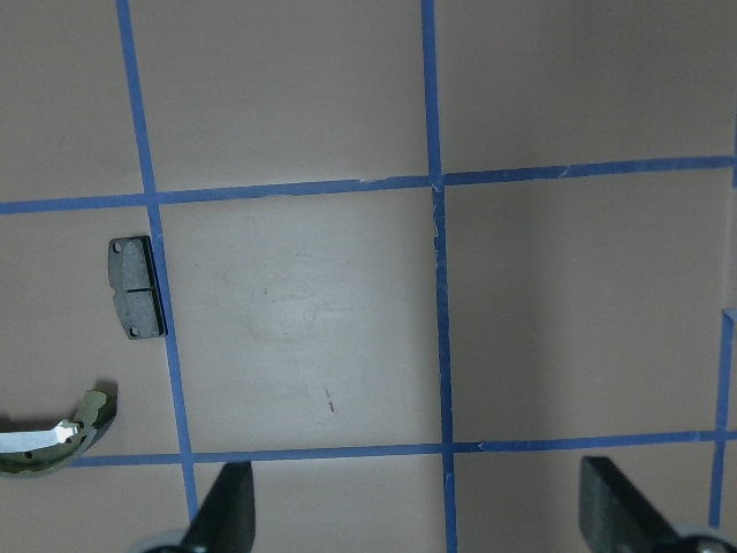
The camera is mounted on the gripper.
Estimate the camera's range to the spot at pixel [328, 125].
43.1cm.

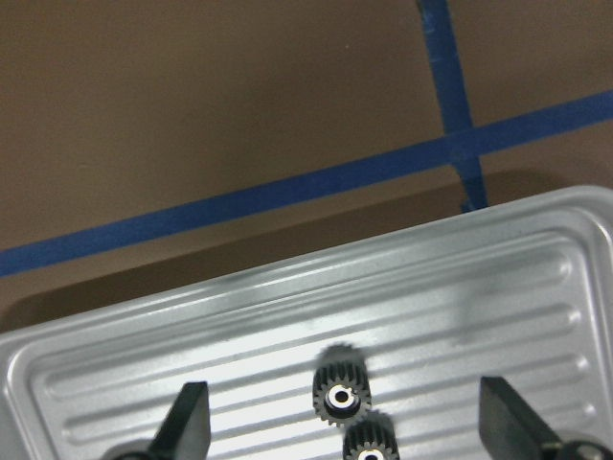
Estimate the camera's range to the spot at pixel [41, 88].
16.1cm.

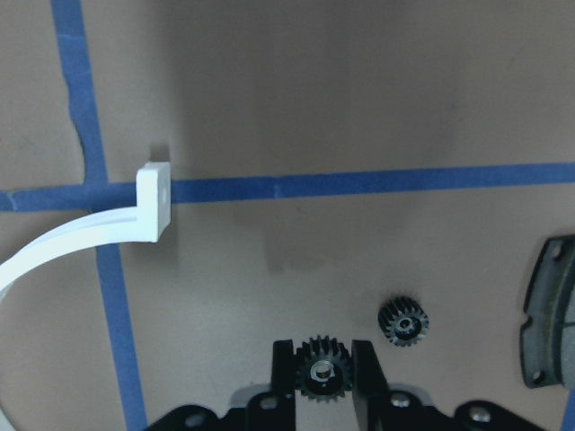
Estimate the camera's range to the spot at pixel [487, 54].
16.5cm.

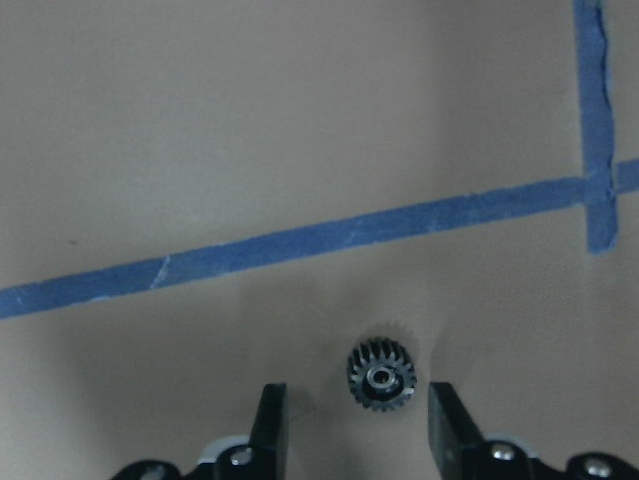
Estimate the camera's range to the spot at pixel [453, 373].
16.1cm.

